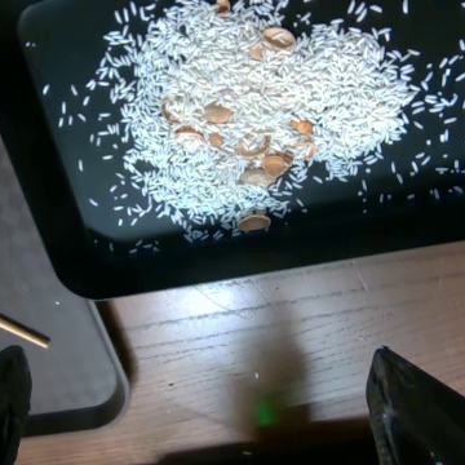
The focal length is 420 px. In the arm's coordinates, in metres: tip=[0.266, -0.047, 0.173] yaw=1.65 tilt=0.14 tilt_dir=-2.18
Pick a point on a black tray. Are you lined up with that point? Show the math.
Black tray: pixel (350, 227)
Spot straight below the gripper: (226, 190)
Gap right in the image ≈ 0.078 m
Gap up in the image ≈ -0.020 m
Image right, in the arm's axes = (cos(yaw), sin(yaw)) = (cos(1.65), sin(1.65)) = (-0.079, 0.997)
Image up, in the arm's axes = (-sin(yaw), cos(yaw)) = (-0.997, -0.079)
Move = gap right × image right + gap up × image up = 0.078 × (-0.079, 0.997) + (-0.020) × (-0.997, -0.079) = (0.014, 0.079) m
Target = tip + move = (0.266, -0.047) + (0.014, 0.079) = (0.280, 0.032) m
Length of the move = √(0.014² + 0.079²) = 0.080 m
Lined up (within 0.02 m)? 0.080 ≥ 0.02, so no
